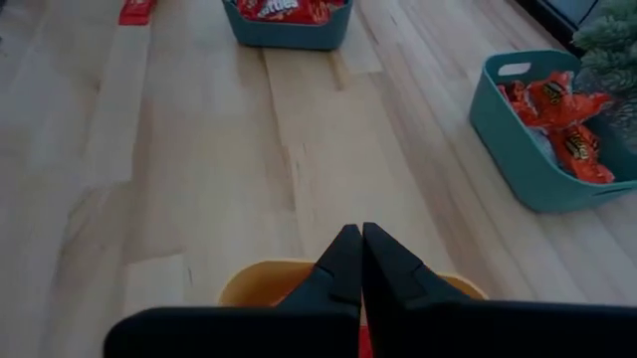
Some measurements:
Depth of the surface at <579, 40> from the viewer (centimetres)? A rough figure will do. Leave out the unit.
29
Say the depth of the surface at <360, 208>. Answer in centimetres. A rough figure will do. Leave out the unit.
28
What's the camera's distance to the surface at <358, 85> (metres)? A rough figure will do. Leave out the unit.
0.37
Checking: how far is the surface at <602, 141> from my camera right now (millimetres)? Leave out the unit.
292
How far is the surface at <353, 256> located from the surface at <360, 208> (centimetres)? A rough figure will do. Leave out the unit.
20
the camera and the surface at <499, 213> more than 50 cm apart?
No.
